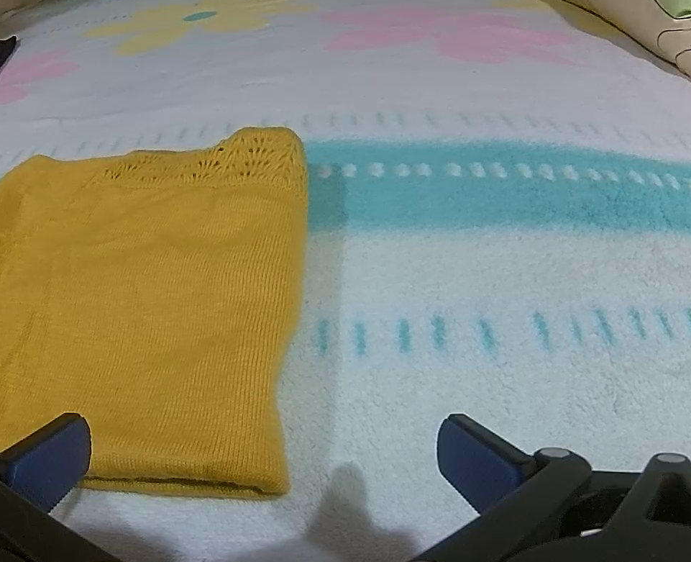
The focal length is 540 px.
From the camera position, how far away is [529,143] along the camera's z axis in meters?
0.353

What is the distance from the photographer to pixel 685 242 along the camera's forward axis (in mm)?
274

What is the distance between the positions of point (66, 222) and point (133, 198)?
3.9 centimetres

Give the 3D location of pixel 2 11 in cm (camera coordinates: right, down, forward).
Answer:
(-66.3, -55.7, 81.8)

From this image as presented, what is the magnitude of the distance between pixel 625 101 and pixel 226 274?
39.5cm

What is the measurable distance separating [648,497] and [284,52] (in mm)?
526

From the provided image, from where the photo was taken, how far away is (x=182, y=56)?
53.0 cm

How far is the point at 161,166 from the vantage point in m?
0.293

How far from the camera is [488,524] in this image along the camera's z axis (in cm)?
6.9

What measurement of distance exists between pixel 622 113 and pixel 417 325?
0.308 meters

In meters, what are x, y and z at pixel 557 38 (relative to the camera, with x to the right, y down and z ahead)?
(0.252, -0.277, 0.543)

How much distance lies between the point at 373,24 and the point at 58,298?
496 mm

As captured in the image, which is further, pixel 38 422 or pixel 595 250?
pixel 595 250

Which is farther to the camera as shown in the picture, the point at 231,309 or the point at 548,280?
the point at 548,280

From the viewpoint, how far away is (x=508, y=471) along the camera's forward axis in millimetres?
98

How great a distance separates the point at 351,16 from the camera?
23.59 inches

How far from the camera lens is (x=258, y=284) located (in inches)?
8.51

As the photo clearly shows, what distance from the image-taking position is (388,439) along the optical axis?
0.631 feet

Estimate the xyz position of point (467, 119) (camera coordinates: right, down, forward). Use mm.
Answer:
(93, -118, 380)

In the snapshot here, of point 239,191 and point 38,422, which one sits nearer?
point 38,422

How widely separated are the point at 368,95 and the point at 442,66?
0.097 meters

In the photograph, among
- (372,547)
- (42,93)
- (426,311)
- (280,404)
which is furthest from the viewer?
(42,93)

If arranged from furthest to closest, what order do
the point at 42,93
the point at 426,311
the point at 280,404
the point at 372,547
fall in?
the point at 42,93
the point at 426,311
the point at 280,404
the point at 372,547
